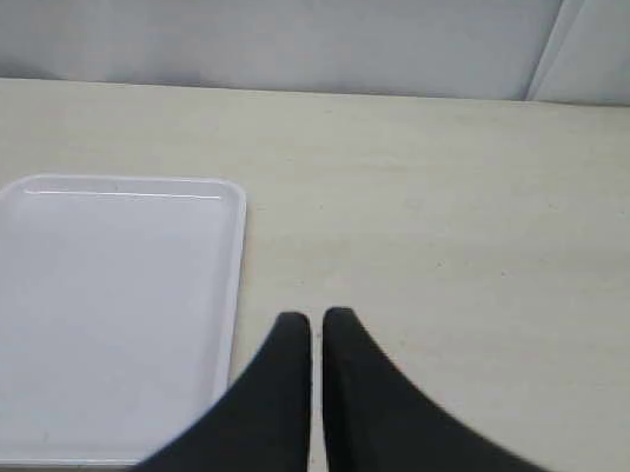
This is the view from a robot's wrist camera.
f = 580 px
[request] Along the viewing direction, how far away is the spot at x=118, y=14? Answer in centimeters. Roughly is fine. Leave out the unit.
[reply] 65
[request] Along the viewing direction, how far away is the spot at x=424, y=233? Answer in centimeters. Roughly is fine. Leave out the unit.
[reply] 48
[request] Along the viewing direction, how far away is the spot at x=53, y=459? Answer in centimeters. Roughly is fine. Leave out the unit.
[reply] 30
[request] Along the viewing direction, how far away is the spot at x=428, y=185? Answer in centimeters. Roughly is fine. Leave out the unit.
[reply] 54
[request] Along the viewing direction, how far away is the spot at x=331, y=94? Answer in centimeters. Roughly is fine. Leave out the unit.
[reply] 69
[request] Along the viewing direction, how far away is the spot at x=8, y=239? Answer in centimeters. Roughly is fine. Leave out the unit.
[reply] 44
